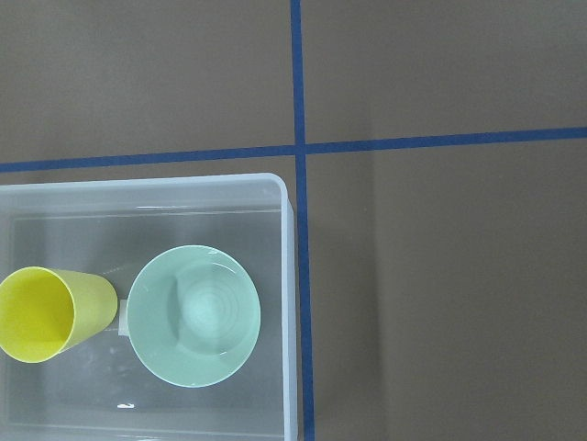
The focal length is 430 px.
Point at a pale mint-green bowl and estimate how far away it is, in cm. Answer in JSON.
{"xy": [193, 307], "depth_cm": 41.5}
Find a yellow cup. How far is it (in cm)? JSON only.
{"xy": [51, 308], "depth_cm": 40.4}
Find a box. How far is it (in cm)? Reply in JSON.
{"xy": [105, 229], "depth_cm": 43.4}
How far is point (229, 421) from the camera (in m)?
0.403
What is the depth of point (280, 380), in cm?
40.0
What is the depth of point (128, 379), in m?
0.420
